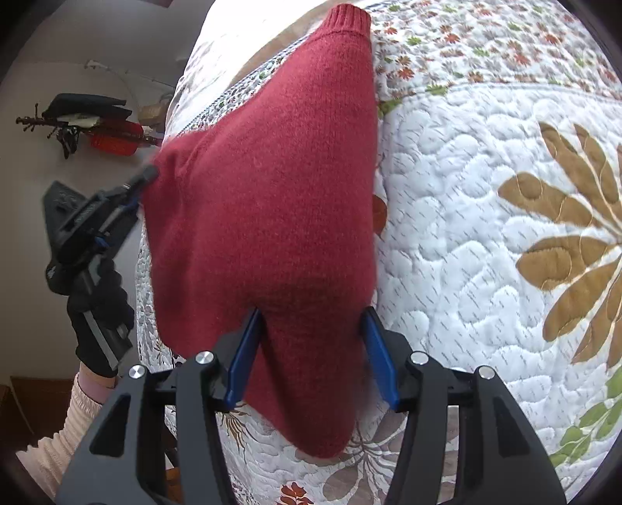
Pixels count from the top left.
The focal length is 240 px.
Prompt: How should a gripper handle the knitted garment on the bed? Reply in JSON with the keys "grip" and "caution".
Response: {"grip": "Pinch a fold of the fabric gently and lift it slowly.", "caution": "Avoid pulling hard, since the knit could stretch or snag."}

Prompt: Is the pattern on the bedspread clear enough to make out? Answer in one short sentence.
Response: Yes, the leaf and flower pattern on the bedspread is clear enough to make out.

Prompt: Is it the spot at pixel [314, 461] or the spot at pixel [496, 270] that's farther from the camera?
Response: The spot at pixel [314, 461]

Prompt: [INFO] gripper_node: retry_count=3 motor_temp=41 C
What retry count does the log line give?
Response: 3 retries

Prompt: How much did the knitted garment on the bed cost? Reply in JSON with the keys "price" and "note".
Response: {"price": null, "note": "The photo doesn't show what the garment cost, so I can't tell."}

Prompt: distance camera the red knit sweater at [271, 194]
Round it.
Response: 0.13 metres

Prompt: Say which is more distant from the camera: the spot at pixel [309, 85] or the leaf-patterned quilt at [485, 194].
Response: The spot at pixel [309, 85]

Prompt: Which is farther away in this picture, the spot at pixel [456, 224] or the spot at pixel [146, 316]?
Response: The spot at pixel [146, 316]

